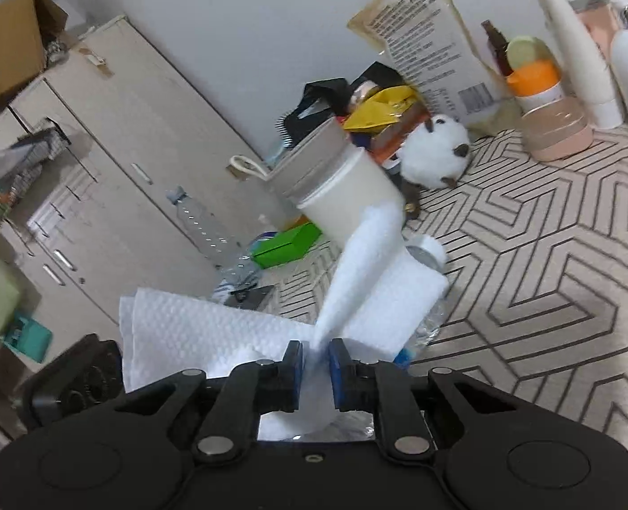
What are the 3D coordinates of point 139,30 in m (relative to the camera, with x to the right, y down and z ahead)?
(-0.650, -0.857, 0.911)

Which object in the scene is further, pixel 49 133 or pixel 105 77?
pixel 105 77

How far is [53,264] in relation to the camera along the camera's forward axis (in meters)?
0.807

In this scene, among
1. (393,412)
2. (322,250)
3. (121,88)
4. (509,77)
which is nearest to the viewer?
(393,412)

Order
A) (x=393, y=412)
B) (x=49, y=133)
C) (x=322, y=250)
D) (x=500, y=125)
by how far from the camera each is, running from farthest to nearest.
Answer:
(x=49, y=133), (x=322, y=250), (x=500, y=125), (x=393, y=412)

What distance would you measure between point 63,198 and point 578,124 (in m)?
1.181

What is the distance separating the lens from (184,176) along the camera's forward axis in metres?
1.025

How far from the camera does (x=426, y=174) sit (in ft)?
1.097

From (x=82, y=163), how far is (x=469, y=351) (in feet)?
3.674

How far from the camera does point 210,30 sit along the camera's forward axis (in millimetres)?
784

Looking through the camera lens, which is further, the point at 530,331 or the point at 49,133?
the point at 49,133

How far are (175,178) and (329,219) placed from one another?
2.791ft

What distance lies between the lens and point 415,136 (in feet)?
1.094

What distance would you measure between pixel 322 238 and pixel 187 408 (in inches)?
17.55

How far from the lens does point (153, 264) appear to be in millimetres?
975

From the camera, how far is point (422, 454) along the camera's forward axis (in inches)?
2.03

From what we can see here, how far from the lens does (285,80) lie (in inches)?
31.68

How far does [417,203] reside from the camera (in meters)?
0.349

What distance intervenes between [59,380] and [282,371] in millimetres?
128

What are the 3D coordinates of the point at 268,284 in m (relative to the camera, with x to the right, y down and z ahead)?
(-0.071, 0.046, 0.522)

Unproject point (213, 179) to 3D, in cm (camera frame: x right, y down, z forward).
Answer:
(-33.8, -26.0, 107.3)

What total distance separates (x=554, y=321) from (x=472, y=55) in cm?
28.9

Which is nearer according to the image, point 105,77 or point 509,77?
point 509,77
